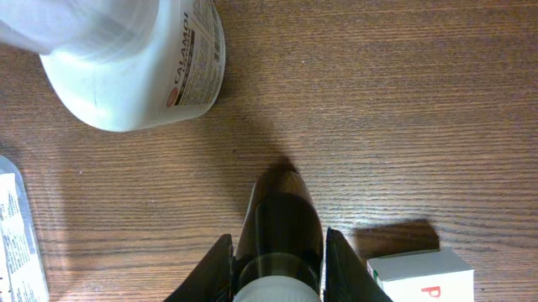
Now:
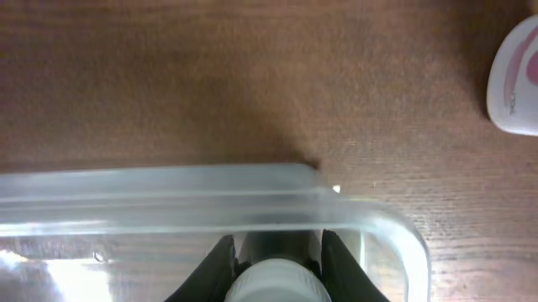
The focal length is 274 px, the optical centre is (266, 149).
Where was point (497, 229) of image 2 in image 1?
[217, 220]
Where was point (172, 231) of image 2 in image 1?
out of view
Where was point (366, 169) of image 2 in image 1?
[70, 158]
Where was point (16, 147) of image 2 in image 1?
out of view
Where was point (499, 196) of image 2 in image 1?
[213, 186]
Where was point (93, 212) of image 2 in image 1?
out of view
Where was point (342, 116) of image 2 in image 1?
[36, 102]
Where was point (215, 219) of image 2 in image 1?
out of view
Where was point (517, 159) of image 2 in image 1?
[224, 147]
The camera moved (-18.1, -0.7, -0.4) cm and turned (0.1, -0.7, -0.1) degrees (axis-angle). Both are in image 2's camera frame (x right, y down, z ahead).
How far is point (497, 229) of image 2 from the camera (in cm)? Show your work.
Same point in image 1: (217, 220)
Lens distortion: small
With the camera's turn undone = (217, 220) rotated by (-0.1, 0.7, 0.1) degrees = (220, 220)
Disparity in x = 220 − 497 = -277 px
Pixels from centre = 220 − 266 = -46 px
Depth = (focal length × move right − pixels from centre × move ahead) / disparity = (274 × (-18.1) − (-46) × (-0.4)) / (-277) = (-4959.4 − 18.4) / (-277) = -4977.8 / (-277) = 18.0 cm
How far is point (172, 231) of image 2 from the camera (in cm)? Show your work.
Same point in image 1: out of view, so can't triangulate
Depth by eye ≈ 18.0 cm
